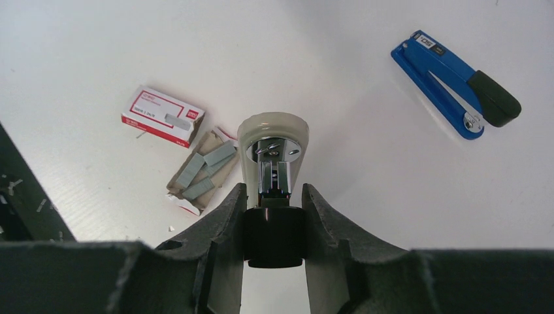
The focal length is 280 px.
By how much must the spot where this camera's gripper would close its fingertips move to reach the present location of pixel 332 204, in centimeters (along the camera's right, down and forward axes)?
(5.9, 3.3, 14.9)

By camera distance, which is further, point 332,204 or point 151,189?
point 332,204

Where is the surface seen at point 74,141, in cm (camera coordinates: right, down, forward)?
(-19.4, -1.5, 26.2)

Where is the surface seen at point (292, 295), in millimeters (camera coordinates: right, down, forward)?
(12, 134, 272)

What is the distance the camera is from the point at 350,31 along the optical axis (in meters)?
0.35

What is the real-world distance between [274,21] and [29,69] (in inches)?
9.97

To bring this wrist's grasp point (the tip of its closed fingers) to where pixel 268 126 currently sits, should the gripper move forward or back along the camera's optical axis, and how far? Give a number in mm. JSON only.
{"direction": "back", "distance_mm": 20}

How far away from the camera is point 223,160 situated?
0.28 metres

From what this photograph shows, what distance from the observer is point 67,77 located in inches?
10.72

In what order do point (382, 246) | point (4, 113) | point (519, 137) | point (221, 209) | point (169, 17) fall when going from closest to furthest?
point (382, 246)
point (221, 209)
point (4, 113)
point (169, 17)
point (519, 137)

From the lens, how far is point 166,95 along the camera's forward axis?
27.8 cm

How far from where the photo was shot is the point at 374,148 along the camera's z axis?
0.32m

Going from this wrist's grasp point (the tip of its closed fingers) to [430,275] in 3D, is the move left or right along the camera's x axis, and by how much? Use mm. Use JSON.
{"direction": "right", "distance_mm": 21}

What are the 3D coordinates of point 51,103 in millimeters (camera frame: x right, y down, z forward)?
(-218, -52, 265)

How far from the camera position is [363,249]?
0.226ft

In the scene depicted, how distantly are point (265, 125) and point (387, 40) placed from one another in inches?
11.87

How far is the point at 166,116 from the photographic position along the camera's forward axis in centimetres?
26.7

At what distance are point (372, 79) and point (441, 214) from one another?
0.581ft

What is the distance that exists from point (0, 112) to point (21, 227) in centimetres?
10.7

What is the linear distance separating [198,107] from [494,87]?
0.32 meters

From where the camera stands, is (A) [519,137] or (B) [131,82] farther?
(A) [519,137]

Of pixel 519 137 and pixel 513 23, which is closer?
pixel 519 137

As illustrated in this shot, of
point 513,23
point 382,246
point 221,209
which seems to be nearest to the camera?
point 382,246

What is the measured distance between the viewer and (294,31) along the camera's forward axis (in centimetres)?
33.3

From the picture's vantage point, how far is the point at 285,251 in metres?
0.11

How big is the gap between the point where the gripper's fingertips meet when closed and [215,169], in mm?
147

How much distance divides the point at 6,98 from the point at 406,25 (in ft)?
1.48
